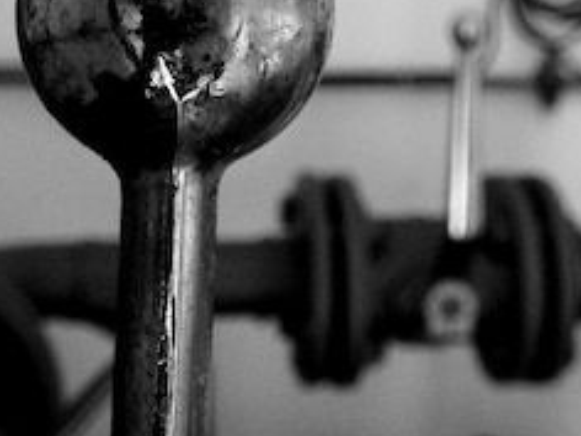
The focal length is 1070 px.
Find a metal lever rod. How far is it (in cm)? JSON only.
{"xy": [466, 129], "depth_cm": 101.8}
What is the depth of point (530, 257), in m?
1.131
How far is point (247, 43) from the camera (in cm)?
49.6
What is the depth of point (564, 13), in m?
1.691
